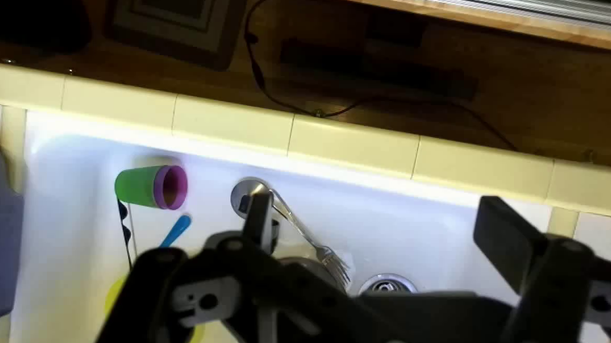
deeper of the spot at column 249, row 88 and the fork near column 325, row 252: The spot at column 249, row 88.
Distance (the fork near column 325, row 252, the spot at column 273, row 167): 0.215 m.
distance the spot at column 249, row 88 to the spot at column 423, row 241: 1.187 m.
